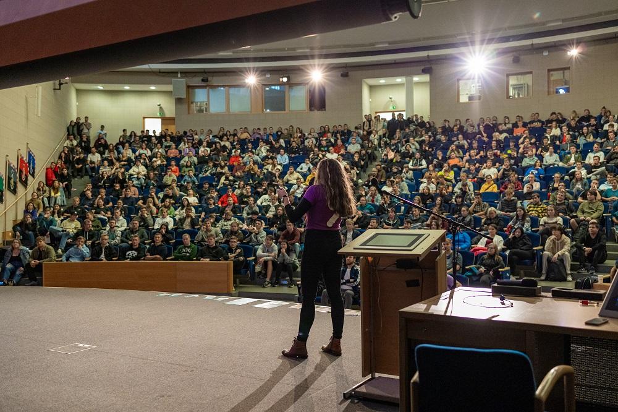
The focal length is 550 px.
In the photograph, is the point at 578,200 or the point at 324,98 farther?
the point at 324,98

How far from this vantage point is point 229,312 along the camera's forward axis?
18.6 ft

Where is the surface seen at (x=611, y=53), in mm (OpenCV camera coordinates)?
(8150, -4104, 14938)

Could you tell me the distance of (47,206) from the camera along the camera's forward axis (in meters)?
12.4

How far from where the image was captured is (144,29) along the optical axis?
123 centimetres

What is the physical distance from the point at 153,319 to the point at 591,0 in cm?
1141

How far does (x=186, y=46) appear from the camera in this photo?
128 cm

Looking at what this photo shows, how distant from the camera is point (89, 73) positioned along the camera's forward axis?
4.99 feet

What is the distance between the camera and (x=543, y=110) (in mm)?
15703

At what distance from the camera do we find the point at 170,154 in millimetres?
15828

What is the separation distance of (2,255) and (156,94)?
38.0ft

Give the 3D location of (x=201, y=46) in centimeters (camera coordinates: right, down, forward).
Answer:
(-25, -37, 127)

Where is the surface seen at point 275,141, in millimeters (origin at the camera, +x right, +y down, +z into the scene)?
(-999, -1951, 16750)

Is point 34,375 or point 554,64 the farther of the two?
point 554,64

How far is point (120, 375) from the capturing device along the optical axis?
3385 mm

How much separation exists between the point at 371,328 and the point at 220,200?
922 cm

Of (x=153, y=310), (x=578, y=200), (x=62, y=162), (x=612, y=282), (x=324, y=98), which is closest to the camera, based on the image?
(x=612, y=282)

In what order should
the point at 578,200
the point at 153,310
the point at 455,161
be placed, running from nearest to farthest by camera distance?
the point at 153,310 → the point at 578,200 → the point at 455,161

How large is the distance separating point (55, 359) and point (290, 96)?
1563cm

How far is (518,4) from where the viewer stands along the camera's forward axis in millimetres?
11922

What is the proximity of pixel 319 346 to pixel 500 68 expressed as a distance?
14290 millimetres

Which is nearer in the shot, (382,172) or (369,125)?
(382,172)

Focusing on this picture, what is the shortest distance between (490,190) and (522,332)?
893 cm
